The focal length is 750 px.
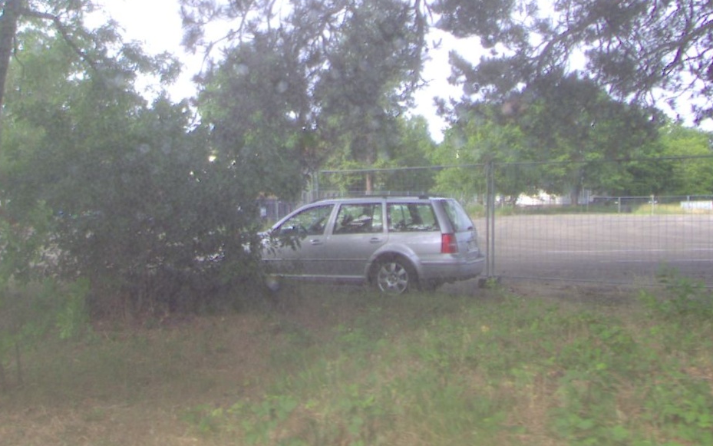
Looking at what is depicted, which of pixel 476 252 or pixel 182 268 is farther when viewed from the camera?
pixel 476 252

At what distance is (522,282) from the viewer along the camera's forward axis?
45.0 feet

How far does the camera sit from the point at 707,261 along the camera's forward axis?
1850cm

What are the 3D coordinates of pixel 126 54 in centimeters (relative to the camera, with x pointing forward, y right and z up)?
(925, -293, 205)

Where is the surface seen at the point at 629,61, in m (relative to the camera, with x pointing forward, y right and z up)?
(11.25, 3.79, 2.19)

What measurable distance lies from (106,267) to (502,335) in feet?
13.1

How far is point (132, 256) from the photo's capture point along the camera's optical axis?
8142 mm

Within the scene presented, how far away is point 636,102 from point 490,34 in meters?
2.47

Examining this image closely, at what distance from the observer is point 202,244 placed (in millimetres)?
8298

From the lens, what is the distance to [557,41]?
12.3 m

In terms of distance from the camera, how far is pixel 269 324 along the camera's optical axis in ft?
25.7

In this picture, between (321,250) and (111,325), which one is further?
(321,250)

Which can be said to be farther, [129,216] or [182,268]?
[182,268]

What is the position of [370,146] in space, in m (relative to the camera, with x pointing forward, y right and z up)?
(8.63, 0.13, 0.84)

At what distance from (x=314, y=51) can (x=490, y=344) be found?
13.2 ft

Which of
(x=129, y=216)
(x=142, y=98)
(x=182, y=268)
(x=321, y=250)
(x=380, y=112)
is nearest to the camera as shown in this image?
(x=129, y=216)

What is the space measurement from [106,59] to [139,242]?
3968 millimetres

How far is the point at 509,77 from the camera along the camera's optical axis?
12553 millimetres

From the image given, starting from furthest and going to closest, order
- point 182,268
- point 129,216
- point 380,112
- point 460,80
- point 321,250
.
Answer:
1. point 460,80
2. point 321,250
3. point 380,112
4. point 182,268
5. point 129,216

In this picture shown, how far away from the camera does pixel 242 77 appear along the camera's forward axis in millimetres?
8477

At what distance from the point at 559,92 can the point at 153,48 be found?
6.49 metres

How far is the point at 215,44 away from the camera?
7216 mm

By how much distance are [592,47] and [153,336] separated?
27.2 feet
